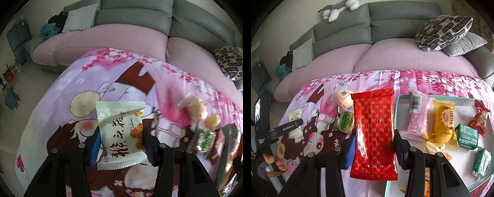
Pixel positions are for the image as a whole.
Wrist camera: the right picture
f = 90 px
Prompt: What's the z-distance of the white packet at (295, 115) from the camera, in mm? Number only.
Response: 207

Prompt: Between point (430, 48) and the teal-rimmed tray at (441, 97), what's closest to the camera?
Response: teal-rimmed tray at (441, 97)

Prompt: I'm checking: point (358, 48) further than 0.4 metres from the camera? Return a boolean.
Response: true

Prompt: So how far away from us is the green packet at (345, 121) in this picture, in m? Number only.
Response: 0.200

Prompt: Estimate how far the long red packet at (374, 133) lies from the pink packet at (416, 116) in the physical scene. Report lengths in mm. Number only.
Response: 95

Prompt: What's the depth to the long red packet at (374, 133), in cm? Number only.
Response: 10.1

